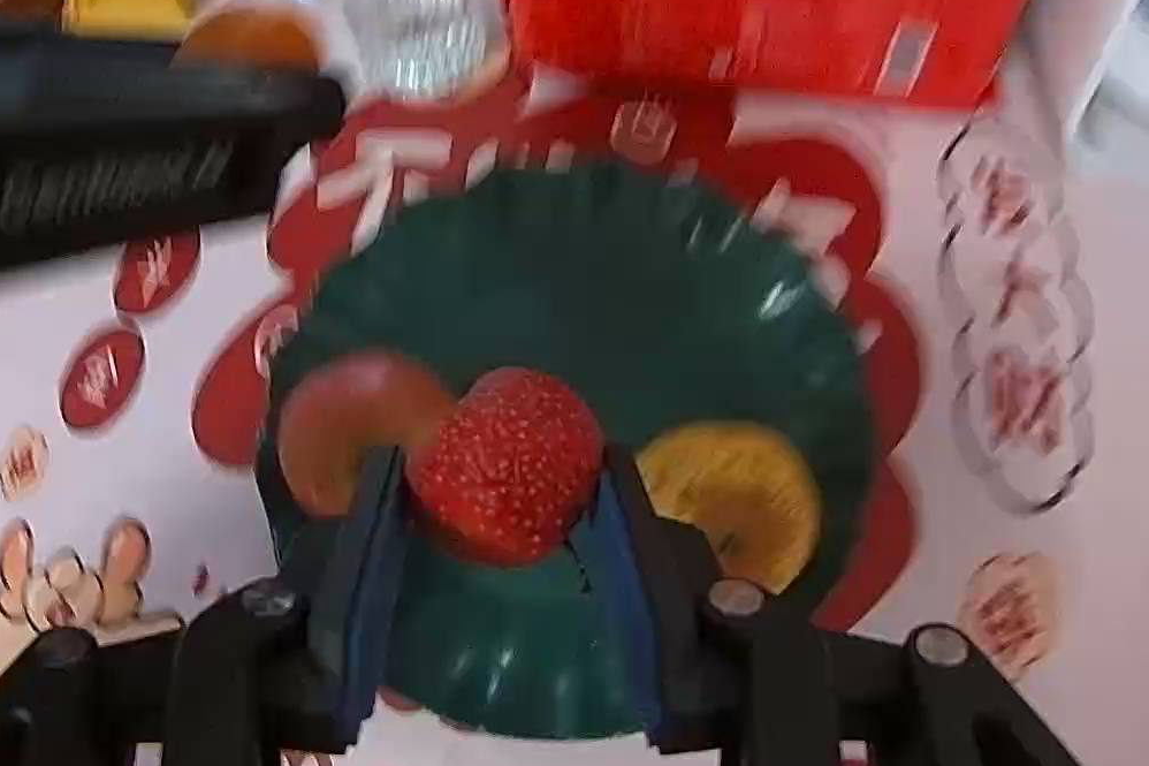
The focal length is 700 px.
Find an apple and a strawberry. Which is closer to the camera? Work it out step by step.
Apple: pixel (336, 421), depth: about 22.7 cm
Strawberry: pixel (504, 462), depth: about 11.0 cm
Depths: 11.0 < 22.7
Closer: strawberry
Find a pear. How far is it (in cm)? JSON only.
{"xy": [735, 498], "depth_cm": 19.5}
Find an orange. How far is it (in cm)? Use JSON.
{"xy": [250, 33], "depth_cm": 15.5}
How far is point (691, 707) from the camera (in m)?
0.065
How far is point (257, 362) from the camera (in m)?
0.317
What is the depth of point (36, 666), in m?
0.059
